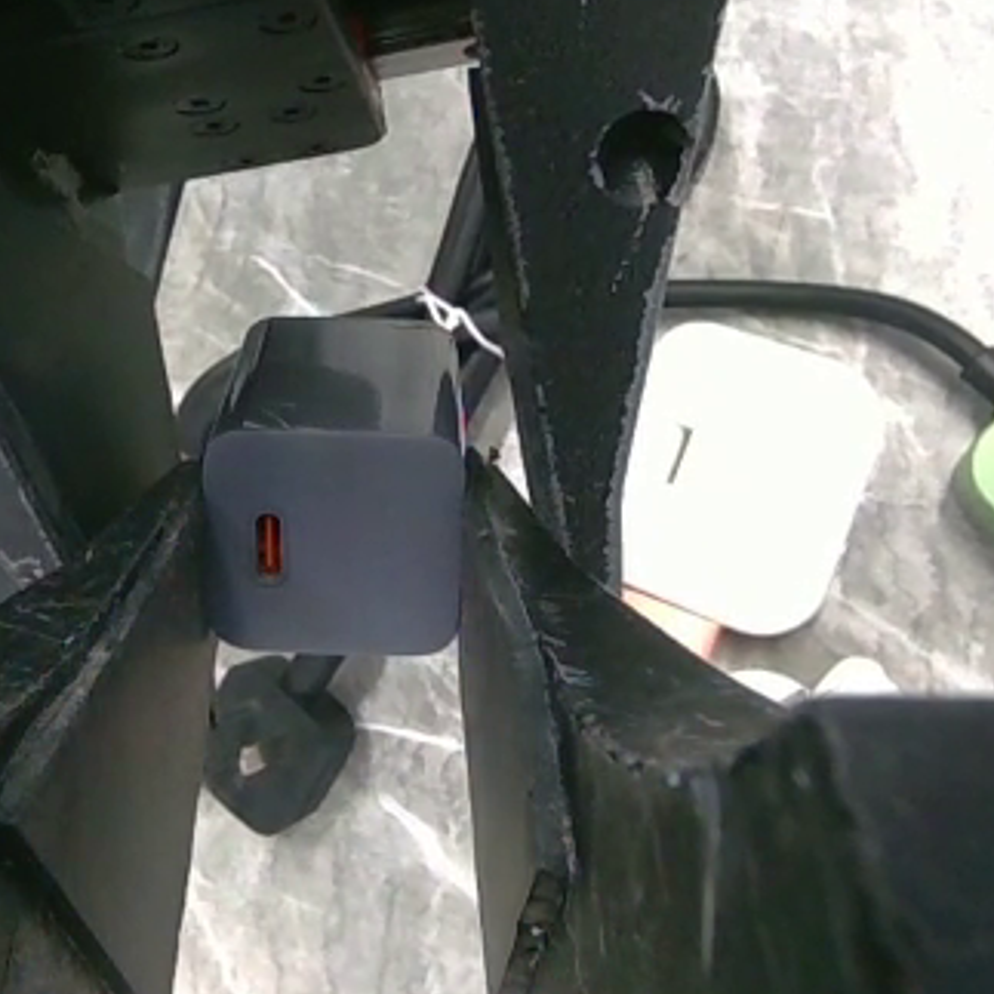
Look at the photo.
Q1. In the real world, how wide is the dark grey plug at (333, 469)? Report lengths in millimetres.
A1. Approx. 27 mm

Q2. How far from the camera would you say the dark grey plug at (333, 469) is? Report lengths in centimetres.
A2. Approx. 12.7 cm

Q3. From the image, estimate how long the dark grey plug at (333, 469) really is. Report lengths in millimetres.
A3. Approx. 41 mm

